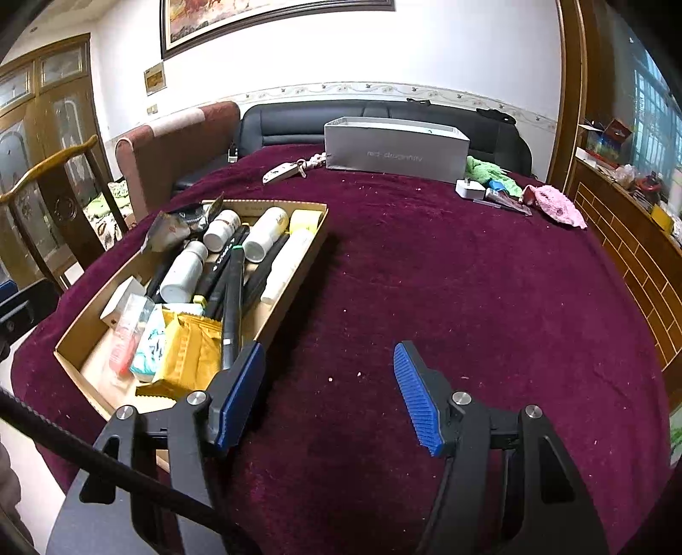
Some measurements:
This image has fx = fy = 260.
Checking: how far is the spot at (516, 125) from my camera right now? -> 1145 mm.
Checking: how far is the spot at (301, 334) from my camera right now? -> 216 mm.
Checking: how far is the spot at (488, 219) from my camera right now? -> 356 mm.
